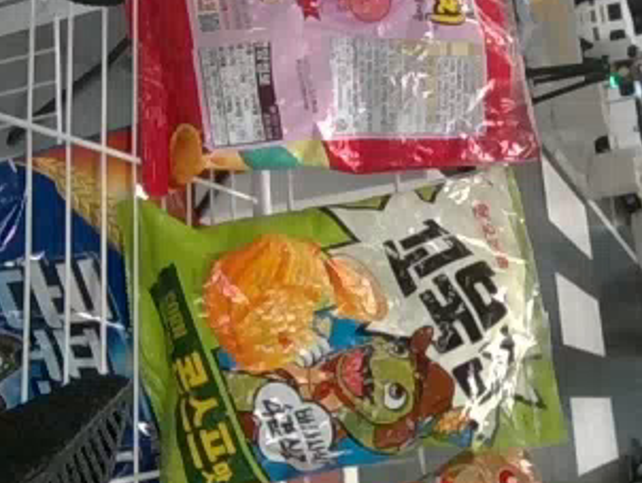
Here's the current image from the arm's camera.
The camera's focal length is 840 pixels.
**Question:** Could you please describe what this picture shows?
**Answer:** The picture shows colourful packaged snacks with Korean lettering, including a green bag with a cartoon turtle, beside a white wire rack.

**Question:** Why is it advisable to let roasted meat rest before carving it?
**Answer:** Resting allows the meat to retain more of its juices when it is cut.

**Question:** Estimate how far from the lens the snack bags at (334, 32) is. (Unit: cm) No need to be exact.
**Answer:** 48 cm

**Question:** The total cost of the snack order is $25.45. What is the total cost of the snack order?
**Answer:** $25.45

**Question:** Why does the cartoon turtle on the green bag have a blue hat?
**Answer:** Its hat is brown, not blue.

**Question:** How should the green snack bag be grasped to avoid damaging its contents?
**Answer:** Gently, by its sealed edge.

